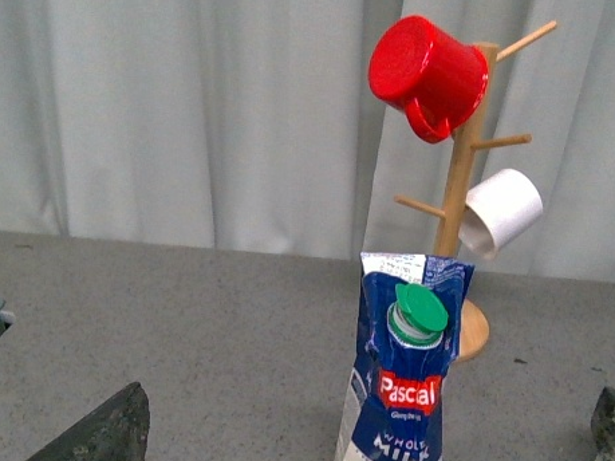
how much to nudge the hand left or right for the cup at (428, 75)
Approximately 7.2 centimetres to the right.
